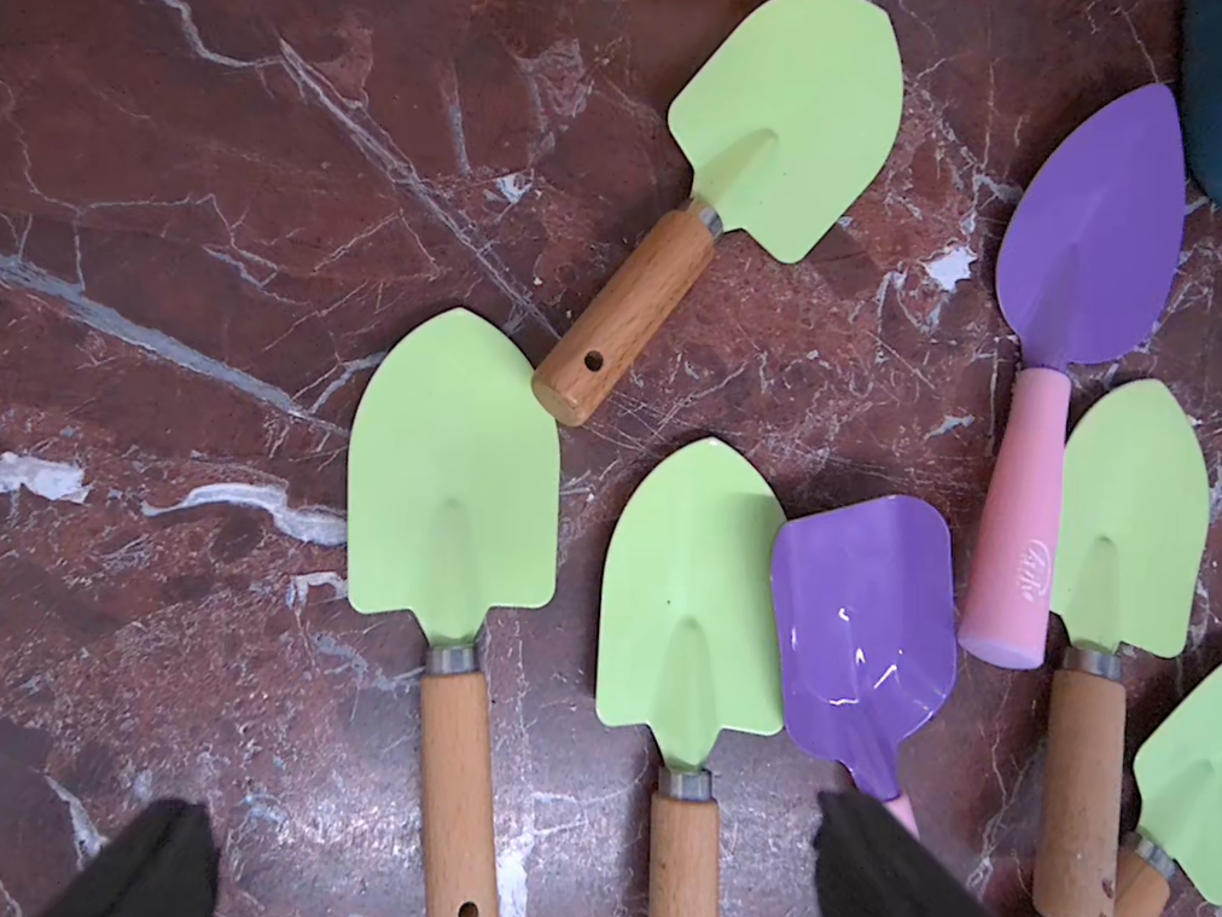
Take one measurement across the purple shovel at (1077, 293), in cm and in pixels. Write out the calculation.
Actual span ≈ 21.1 cm
Edge pixels: (958, 638), (1149, 85)
Apparent span = √((1149 - 958)² + (638 - 85)²) = 585 px
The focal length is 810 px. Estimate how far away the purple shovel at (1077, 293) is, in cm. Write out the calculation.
Distance = focal length · actual span / apparent span = 810 · 21.1 / 585 = 29.2 cm
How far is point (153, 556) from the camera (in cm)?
26.9
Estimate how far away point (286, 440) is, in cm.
27.6
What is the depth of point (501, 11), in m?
0.292
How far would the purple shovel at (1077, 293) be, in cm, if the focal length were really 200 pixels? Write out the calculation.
Distance = focal length · actual span / apparent span = 200 · 21.1 / 585 = 7.2 cm
